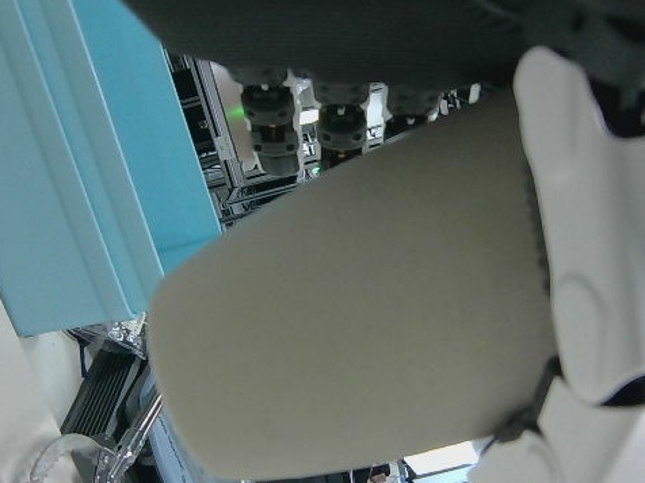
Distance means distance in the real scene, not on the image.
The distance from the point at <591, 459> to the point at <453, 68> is 60 mm.
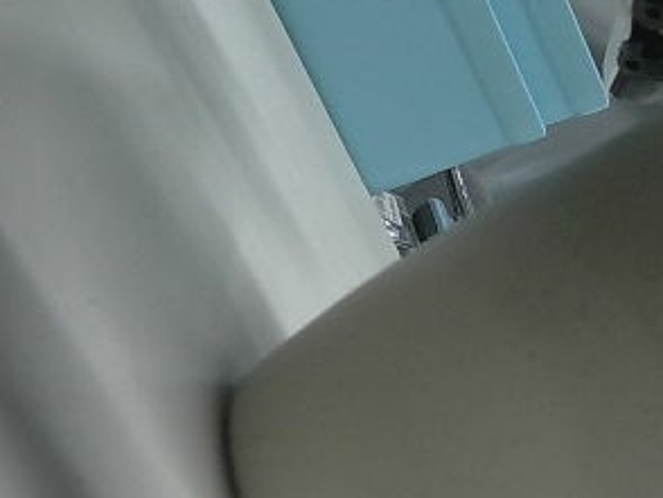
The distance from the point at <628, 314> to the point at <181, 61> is 145 mm.
